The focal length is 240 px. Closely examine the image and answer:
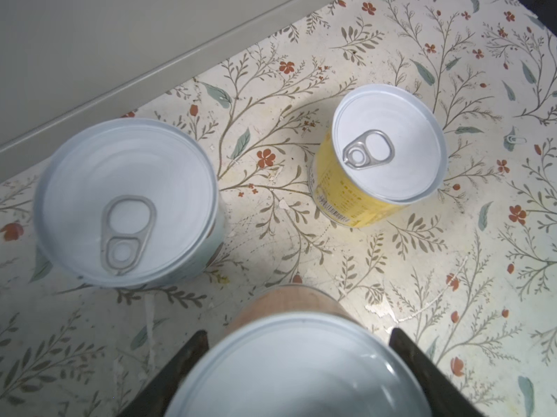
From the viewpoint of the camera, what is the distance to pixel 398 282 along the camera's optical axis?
17.6 centimetres

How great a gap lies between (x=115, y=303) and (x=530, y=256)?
0.328 meters

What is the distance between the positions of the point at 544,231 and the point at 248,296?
0.896ft

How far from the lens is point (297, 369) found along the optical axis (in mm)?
67

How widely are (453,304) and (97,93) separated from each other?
0.292m

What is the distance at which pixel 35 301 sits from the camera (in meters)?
0.153

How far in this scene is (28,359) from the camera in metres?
0.145

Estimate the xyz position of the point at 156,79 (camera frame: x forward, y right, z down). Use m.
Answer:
(0.185, -0.090, -0.090)

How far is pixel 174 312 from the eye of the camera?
0.158m

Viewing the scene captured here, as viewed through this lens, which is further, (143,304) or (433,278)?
(433,278)

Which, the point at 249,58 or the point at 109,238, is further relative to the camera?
the point at 249,58

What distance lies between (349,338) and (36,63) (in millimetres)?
192

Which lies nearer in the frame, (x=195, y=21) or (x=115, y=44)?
(x=115, y=44)

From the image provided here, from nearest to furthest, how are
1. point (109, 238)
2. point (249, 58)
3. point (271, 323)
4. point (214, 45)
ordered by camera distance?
point (271, 323) < point (109, 238) < point (214, 45) < point (249, 58)

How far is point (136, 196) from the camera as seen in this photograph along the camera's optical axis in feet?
0.378

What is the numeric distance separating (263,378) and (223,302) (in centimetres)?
10.2

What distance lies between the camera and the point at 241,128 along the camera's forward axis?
0.646ft

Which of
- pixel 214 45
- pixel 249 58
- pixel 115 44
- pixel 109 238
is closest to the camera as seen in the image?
pixel 109 238

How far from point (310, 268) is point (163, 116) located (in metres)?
0.158

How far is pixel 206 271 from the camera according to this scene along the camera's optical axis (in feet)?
0.545

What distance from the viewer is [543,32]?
27.6 centimetres

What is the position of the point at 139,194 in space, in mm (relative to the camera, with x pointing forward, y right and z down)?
(116, -64, -6)

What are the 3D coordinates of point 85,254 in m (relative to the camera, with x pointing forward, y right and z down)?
(0.107, -0.081, 0.018)
